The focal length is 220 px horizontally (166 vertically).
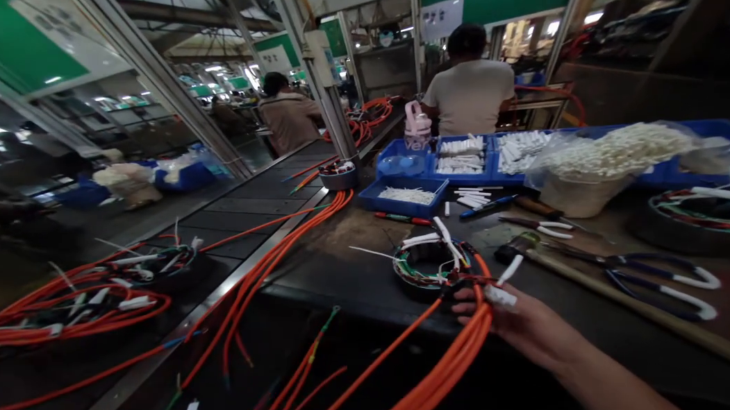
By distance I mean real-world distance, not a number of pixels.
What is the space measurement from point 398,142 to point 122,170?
1094 millimetres

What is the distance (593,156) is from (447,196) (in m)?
0.287

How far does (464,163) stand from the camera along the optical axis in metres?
0.643

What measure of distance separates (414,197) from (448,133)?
1.071m

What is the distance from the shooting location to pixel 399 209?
514 millimetres

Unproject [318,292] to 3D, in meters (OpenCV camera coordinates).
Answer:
(-0.092, 0.235, 0.435)

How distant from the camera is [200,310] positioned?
0.420m

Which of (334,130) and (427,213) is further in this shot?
(334,130)

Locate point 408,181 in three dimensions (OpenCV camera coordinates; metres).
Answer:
(0.125, -0.089, 0.613)

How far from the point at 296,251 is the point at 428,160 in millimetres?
463

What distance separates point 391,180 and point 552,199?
0.376 meters

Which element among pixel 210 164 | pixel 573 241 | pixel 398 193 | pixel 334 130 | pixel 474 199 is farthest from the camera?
pixel 210 164

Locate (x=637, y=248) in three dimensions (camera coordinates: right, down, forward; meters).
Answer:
(0.456, 0.096, 0.336)

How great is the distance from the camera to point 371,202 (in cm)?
55.6

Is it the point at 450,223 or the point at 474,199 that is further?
the point at 474,199

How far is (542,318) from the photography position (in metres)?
0.201

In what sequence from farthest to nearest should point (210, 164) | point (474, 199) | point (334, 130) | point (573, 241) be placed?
point (210, 164)
point (334, 130)
point (474, 199)
point (573, 241)

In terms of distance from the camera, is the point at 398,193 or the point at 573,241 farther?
the point at 398,193

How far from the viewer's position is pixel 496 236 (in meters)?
0.422

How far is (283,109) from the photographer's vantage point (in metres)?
1.552

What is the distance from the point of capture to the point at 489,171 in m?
0.550

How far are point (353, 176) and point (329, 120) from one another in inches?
8.69

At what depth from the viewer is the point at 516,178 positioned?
20.36 inches
